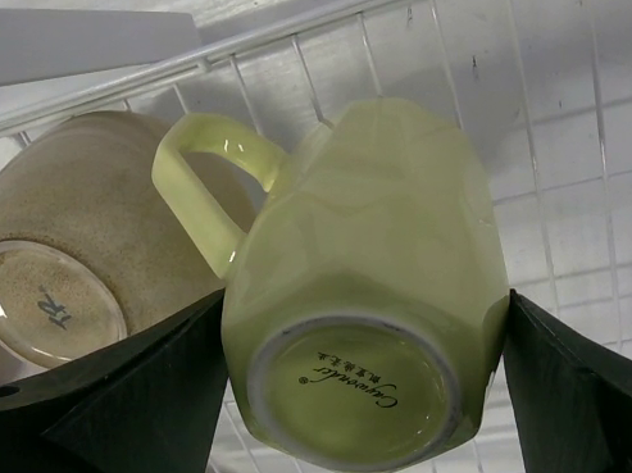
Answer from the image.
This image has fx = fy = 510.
> After a top-bottom mirror of this image, would the tan cup at 83,258 sit in the left or right half?
left
> Would the left arm have the shorter reach to the dish rack at 610,71, if arms stood at the photo's left and right edges?
no
